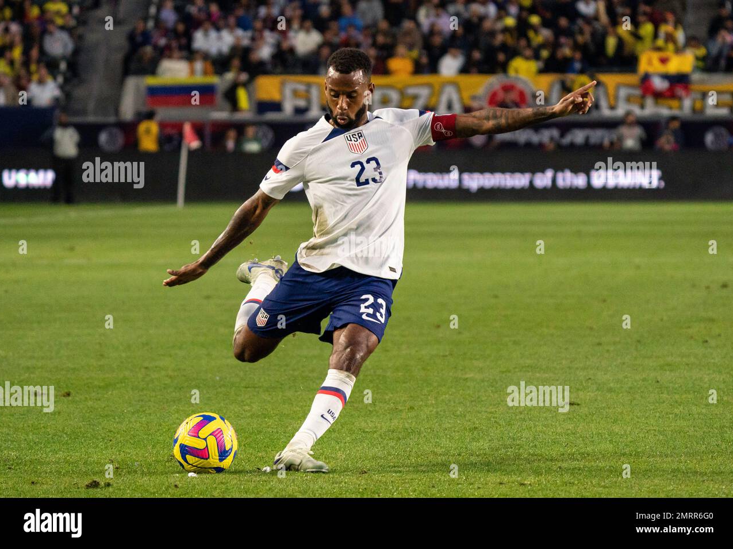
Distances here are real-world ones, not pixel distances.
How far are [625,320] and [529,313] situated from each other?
3.49 ft

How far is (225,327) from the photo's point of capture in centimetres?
1169

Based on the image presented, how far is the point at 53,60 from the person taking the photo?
35.6m

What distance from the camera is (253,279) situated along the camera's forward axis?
7556 millimetres

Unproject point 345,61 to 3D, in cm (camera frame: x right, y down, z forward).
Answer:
(-11, -108, 619)

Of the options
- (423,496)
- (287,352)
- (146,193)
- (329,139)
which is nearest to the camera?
(423,496)

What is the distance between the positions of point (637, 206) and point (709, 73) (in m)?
5.86

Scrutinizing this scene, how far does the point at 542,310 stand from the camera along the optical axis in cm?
1253

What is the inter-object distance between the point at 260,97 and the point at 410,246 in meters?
14.1

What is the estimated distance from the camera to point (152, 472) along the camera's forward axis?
6.00m

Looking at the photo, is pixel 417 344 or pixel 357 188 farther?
pixel 417 344

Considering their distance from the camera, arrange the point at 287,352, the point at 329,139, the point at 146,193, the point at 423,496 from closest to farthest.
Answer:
the point at 423,496, the point at 329,139, the point at 287,352, the point at 146,193

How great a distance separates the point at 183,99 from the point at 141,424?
25.6 m

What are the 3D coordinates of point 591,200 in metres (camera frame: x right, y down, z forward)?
(5.50, -1.80, 29.66)

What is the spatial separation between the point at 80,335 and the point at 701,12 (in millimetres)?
27612

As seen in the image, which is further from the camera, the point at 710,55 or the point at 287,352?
the point at 710,55

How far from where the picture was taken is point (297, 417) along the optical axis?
24.8 feet

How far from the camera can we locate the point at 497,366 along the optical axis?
30.7ft

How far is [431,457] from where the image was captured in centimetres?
637

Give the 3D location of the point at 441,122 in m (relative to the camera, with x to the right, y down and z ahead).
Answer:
(0.40, -0.81, 6.46)

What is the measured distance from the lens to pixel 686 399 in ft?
26.0

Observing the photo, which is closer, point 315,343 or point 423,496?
point 423,496

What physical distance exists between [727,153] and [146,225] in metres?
13.9
